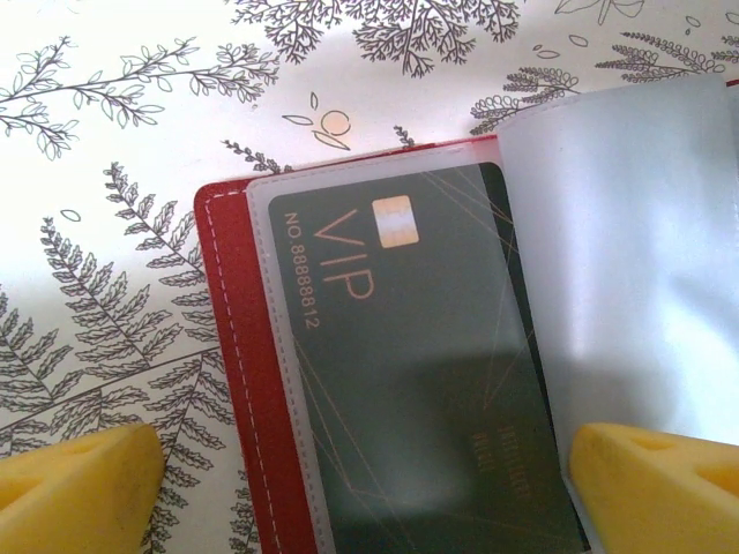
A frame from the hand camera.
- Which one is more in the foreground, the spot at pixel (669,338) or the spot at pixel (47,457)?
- the spot at pixel (47,457)
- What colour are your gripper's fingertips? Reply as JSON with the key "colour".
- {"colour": "yellow"}
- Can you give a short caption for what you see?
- VIP card in a red holder on a leaf-patterned surface
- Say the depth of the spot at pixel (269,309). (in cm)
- roughly 9.5 cm
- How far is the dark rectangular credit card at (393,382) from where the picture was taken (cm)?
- roughly 9.2 cm
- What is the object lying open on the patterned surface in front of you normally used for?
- Holding and protecting cards
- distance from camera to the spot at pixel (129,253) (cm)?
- roughly 10.6 cm
